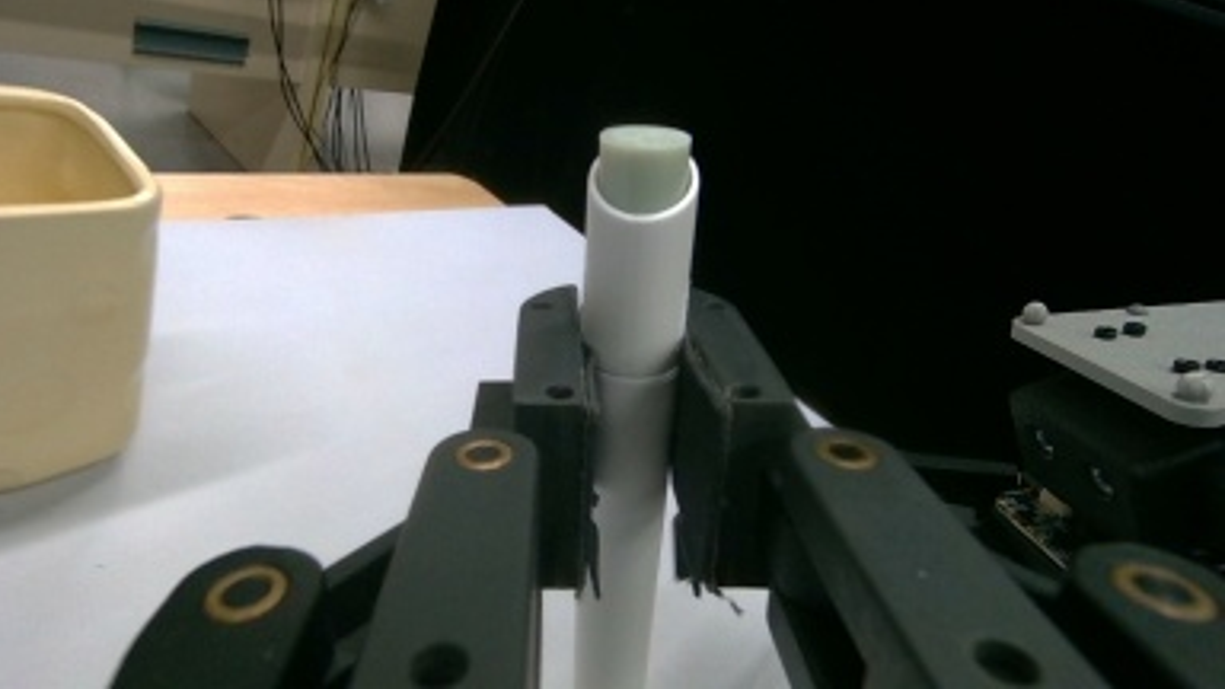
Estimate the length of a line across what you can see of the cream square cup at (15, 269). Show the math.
True span: about 13.0 cm
Edge pixels: (15, 87), (15, 486)
Span in pixels = 486 - 87 = 399 px
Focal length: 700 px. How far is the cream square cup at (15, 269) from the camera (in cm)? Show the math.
Depth = focal length * true span / span in pixels = 700 * 13.0 / 399 = 22.8 cm
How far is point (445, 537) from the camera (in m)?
0.058
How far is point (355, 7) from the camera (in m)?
1.542
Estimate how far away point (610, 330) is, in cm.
9.2
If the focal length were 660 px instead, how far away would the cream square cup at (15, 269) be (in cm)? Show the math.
Depth = focal length * true span / span in pixels = 660 * 13.0 / 399 = 21.5 cm
